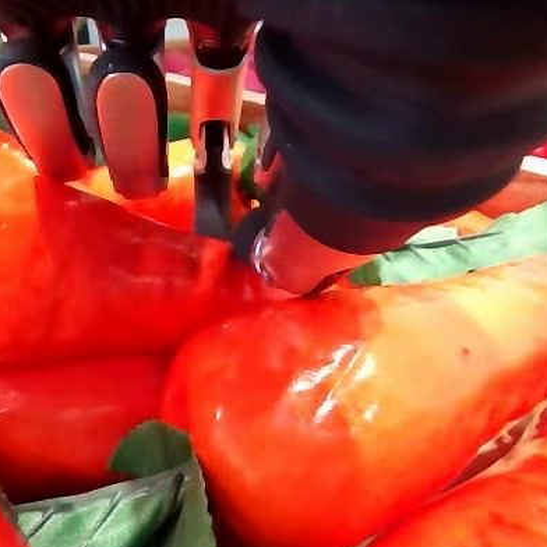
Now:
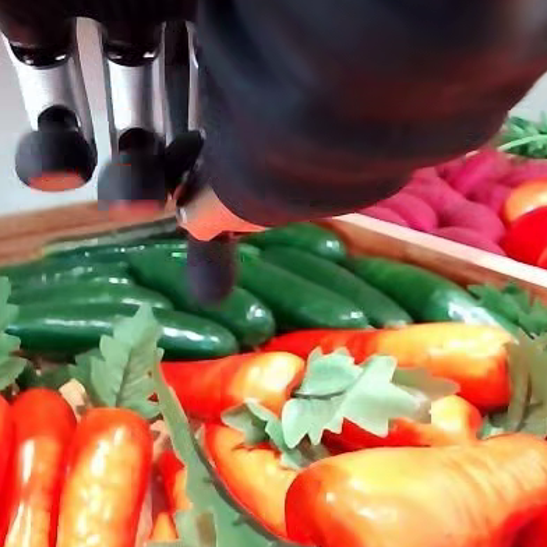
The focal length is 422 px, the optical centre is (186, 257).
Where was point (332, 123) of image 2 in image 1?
on the gripper
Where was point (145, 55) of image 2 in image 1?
moved
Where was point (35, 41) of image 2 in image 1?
on the gripper
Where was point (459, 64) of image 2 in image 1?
on the gripper
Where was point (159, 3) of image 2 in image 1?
on the gripper
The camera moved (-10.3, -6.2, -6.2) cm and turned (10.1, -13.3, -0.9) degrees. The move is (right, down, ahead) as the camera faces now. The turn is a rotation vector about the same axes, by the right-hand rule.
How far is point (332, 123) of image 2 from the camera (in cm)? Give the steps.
In image 1: it moves with the camera, so can't triangulate
Depth ≈ 6.4 cm
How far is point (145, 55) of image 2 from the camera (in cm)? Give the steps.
In image 1: it moved, so can't triangulate
Depth ≈ 12.4 cm
